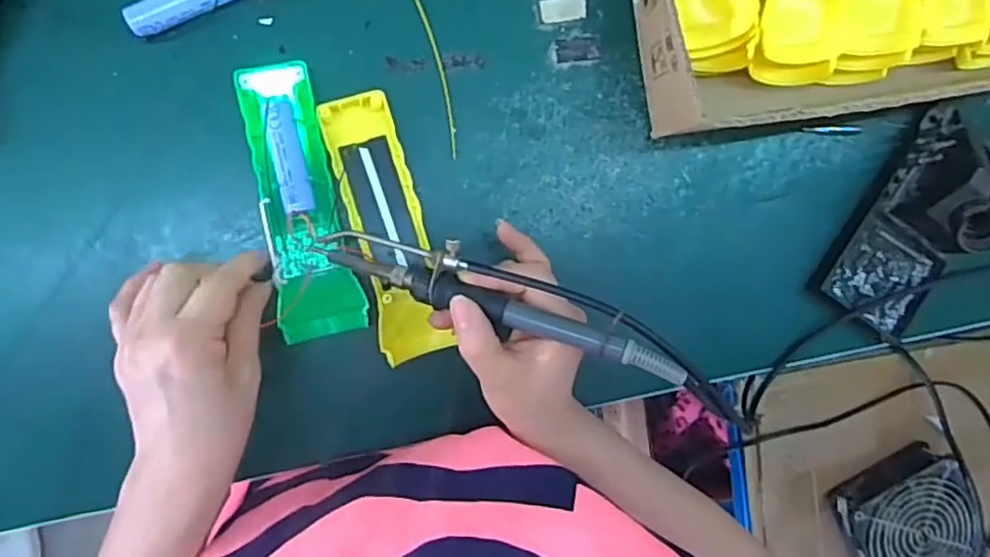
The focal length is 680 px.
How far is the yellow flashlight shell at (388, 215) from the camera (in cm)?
42.0
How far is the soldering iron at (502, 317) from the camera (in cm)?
36.3
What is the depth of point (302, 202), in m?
0.395
